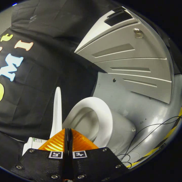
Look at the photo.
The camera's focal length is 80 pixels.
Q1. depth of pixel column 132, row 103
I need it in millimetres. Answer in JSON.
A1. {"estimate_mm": 681}

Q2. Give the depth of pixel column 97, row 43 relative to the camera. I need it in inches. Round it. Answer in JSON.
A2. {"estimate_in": 9}

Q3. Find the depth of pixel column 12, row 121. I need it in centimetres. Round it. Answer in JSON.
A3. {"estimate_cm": 64}

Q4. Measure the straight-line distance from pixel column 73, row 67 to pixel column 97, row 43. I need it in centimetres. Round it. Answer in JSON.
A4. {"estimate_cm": 93}

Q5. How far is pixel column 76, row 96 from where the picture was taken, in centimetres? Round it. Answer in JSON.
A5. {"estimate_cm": 113}

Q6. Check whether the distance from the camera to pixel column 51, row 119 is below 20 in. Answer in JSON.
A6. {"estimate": false}

